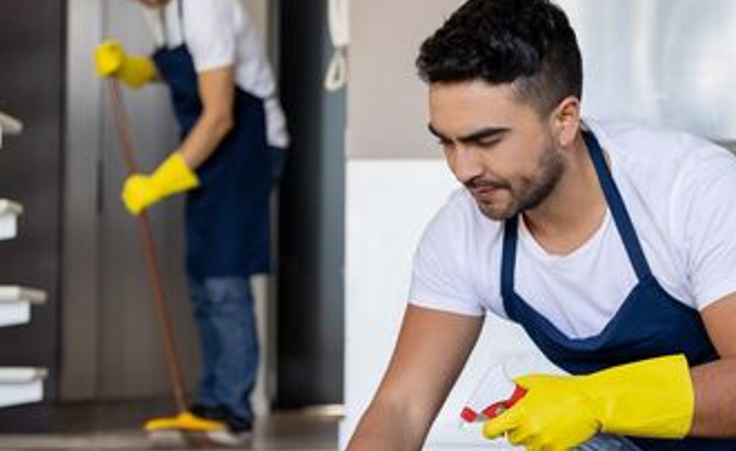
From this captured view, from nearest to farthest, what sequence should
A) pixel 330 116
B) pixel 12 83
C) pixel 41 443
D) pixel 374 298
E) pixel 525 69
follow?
1. pixel 525 69
2. pixel 374 298
3. pixel 41 443
4. pixel 12 83
5. pixel 330 116

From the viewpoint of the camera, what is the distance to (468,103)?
7.14 feet

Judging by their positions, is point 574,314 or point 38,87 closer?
point 574,314

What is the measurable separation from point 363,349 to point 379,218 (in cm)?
27

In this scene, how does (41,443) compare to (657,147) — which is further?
(41,443)

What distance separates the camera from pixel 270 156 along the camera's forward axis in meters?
4.67

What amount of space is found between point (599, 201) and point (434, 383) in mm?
310

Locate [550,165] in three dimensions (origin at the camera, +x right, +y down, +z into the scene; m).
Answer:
(0.22, -0.07, 2.21)

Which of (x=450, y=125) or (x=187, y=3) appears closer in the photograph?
(x=450, y=125)

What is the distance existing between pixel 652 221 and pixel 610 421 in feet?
1.06

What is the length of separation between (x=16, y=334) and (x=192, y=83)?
3.98ft

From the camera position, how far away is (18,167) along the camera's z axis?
5.48m

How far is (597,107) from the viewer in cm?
348

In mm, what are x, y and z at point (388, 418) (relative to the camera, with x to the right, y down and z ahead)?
(25, 238, 2271)

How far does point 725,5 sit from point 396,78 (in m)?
0.72

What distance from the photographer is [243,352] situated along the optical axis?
4.53 metres

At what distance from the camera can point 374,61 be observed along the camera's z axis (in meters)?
3.86

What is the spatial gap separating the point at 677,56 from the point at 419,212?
65 cm

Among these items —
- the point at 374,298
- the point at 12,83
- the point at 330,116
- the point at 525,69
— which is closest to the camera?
the point at 525,69

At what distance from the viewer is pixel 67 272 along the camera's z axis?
5602 mm

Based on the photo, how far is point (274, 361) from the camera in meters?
8.12

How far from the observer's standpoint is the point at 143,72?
5.01 m

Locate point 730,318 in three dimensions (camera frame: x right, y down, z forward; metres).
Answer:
(0.43, 0.11, 2.16)
